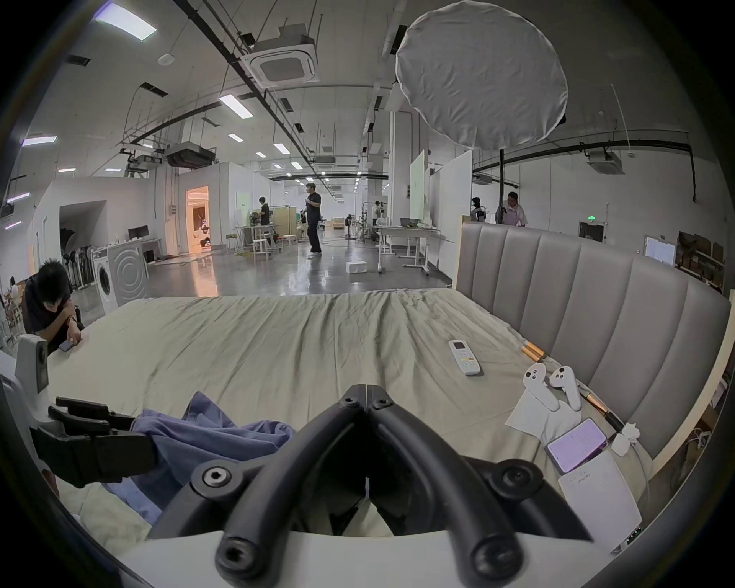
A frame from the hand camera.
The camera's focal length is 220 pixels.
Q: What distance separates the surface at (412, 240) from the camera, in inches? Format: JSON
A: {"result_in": 197.3}
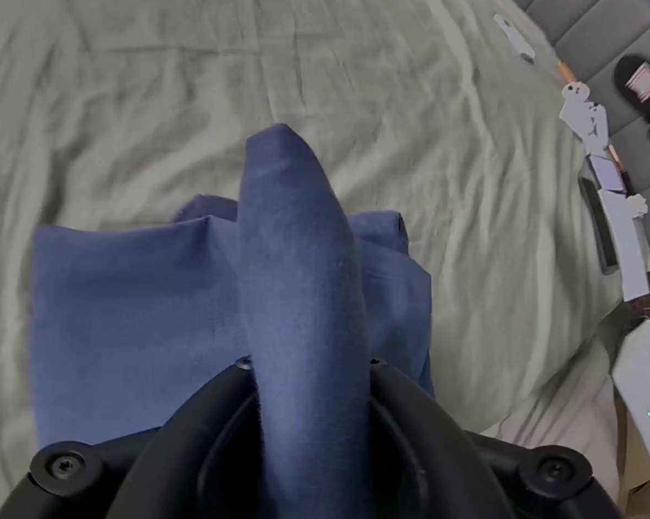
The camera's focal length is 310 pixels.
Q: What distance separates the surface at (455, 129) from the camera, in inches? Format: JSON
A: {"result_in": 11.9}
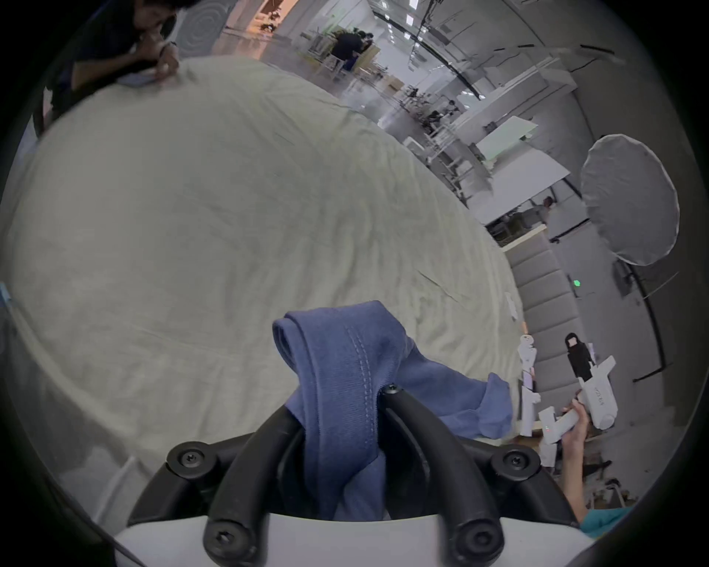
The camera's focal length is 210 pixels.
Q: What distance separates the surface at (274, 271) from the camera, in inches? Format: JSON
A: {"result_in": 9.4}
